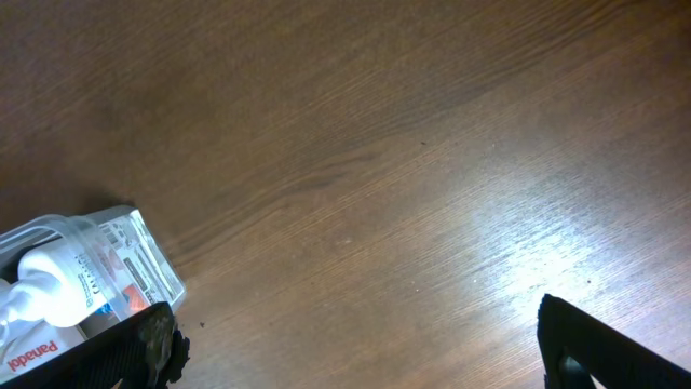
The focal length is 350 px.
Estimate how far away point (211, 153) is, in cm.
32.9
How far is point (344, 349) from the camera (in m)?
0.37
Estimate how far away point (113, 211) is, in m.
0.31
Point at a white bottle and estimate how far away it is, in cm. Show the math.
Position in the image: (56, 295)
Endpoints: (51, 242), (53, 325)
Span in the image = √((53 - 51)² + (325 - 242)²) = 83 px
True span ≈ 6.1 cm
Depth = focal length · true span / span in the image = 350 · 6.1 / 83 = 25.7 cm
